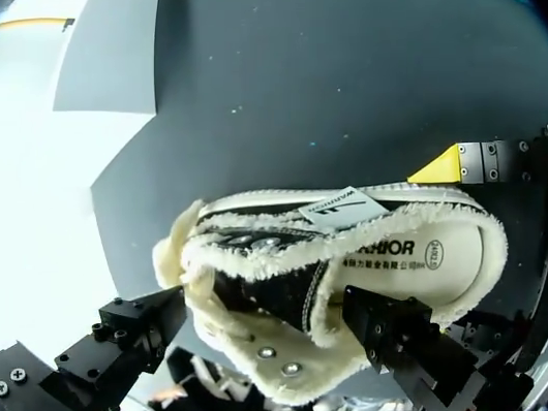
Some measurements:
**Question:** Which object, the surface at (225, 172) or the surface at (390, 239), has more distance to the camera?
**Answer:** the surface at (225, 172)

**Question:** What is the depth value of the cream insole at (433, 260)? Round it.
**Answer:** about 4 in

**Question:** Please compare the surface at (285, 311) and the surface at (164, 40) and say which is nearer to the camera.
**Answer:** the surface at (285, 311)

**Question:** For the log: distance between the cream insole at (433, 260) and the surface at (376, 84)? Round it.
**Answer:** about 5 in

